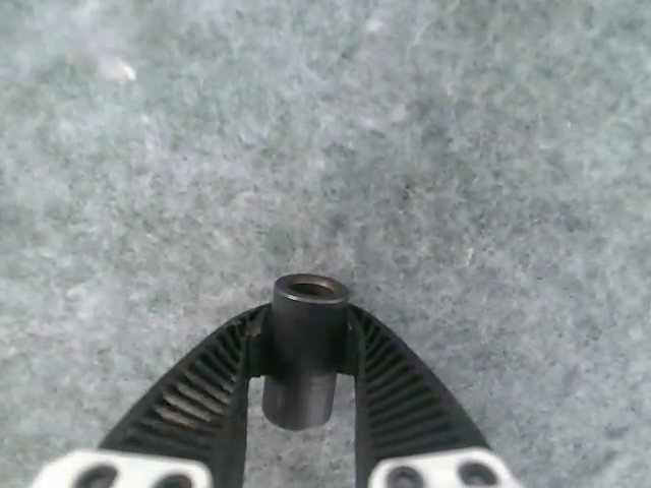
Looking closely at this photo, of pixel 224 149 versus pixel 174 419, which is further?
pixel 224 149

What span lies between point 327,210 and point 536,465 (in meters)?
0.10

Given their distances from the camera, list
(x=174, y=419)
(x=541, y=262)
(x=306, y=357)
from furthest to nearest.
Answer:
(x=541, y=262)
(x=306, y=357)
(x=174, y=419)

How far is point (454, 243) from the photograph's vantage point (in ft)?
0.40

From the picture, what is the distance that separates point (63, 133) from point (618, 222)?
14.6 centimetres

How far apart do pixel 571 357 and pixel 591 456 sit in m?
0.03

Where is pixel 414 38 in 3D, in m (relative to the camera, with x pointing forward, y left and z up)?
(0.115, -0.020, 0.052)

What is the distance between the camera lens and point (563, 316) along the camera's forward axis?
12.8 cm

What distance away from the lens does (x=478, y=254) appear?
12.4 cm

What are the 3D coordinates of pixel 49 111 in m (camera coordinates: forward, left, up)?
(0.111, 0.069, 0.032)

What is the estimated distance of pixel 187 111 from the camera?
113 mm

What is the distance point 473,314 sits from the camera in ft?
0.41

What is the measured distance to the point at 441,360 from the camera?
12.7cm

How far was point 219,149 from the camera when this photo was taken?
115 millimetres

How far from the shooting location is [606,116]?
12.1 cm

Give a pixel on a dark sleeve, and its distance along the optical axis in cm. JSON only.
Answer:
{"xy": [305, 351], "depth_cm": 10.4}

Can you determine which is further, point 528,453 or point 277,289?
point 528,453
